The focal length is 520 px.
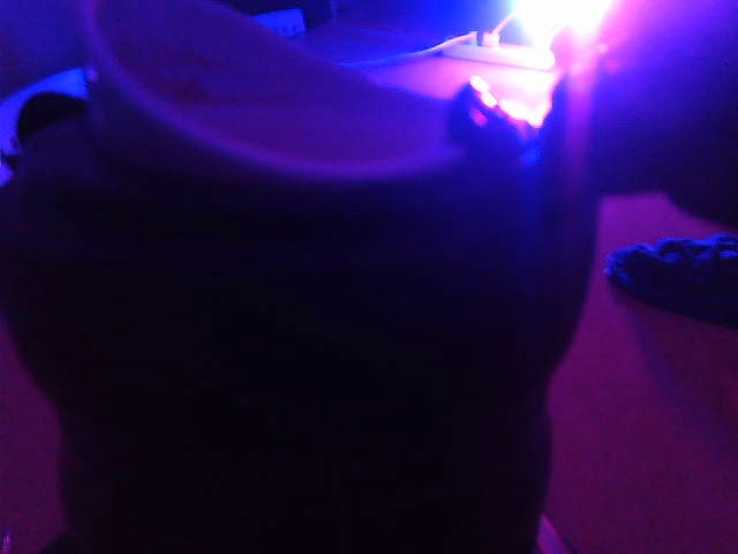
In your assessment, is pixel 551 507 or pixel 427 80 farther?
pixel 427 80

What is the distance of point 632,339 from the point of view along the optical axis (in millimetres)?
423

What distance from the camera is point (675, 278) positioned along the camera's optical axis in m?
0.471

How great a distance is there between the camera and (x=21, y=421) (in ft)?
1.131

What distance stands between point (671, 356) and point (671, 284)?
91 millimetres

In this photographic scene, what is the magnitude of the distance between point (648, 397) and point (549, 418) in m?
0.080

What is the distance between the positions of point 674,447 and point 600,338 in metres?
0.109

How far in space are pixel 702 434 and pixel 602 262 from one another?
0.720 feet

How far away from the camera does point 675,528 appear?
0.284 m

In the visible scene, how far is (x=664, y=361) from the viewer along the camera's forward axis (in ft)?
1.314

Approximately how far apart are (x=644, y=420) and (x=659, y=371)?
0.059 m

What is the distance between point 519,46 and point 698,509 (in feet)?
4.223

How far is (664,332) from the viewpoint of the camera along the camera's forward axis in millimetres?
432

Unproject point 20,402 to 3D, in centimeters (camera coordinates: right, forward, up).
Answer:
(-24.3, 36.0, -8.7)

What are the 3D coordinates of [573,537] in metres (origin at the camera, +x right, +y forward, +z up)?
(0.105, 0.280, -0.139)

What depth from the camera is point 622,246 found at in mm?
555

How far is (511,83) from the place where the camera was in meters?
1.143

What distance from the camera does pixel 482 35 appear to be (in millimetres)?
1420

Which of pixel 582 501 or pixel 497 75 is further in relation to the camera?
pixel 497 75

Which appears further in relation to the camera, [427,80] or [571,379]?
[427,80]

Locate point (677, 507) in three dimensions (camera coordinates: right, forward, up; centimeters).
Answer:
(16.9, 29.5, -13.0)
